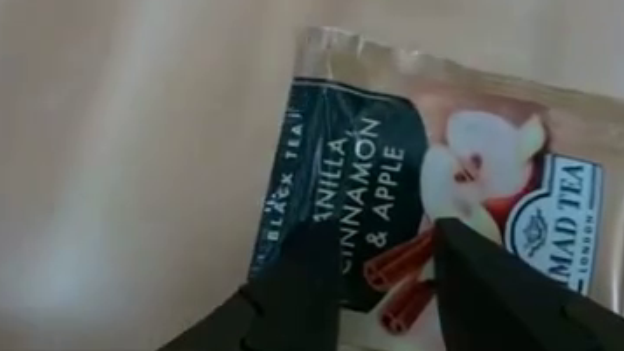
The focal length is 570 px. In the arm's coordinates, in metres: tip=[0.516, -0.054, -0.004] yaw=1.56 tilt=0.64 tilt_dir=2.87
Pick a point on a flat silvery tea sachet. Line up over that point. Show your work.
Flat silvery tea sachet: at (483, 159)
Where the gripper would land: (389, 249)
Gap right in the image ≈ 0.014 m
Gap up in the image ≈ 0.015 m
Image right, in the arm's axes = (cos(yaw), sin(yaw)) = (cos(1.56), sin(1.56)) = (0.011, 1.000)
Image up, in the arm's axes = (-sin(yaw), cos(yaw)) = (-1.000, 0.011)
Move = gap right × image right + gap up × image up = 0.014 × (0.011, 1.000) + 0.015 × (-1.000, 0.011) = (-0.015, 0.014) m
Goal = tip + move = (0.516, -0.054) + (-0.015, 0.014) = (0.501, -0.040) m
Length of the move = √((-0.015)² + 0.014²) = 0.021 m
Lined up to begin with (within 0.02 m)? 0.021 ≥ 0.02, so no
